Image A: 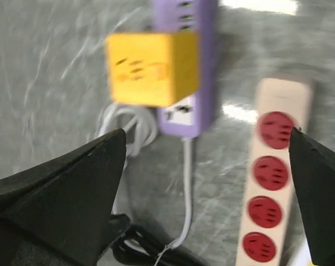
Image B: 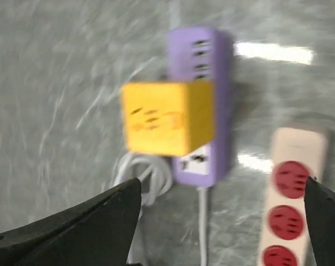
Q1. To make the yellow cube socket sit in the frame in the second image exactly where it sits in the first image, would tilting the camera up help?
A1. No

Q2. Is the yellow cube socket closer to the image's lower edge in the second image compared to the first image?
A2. Yes

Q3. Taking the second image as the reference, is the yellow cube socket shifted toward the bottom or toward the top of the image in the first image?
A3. Toward the top

